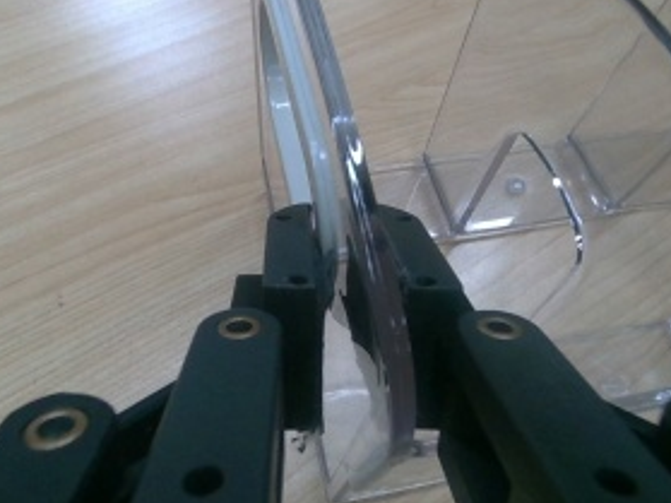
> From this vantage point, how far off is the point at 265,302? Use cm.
Approx. 8.3 cm
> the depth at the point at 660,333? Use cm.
Approx. 22.4 cm
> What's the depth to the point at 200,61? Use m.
Approx. 0.292 m
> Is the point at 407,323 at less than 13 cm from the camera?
Yes
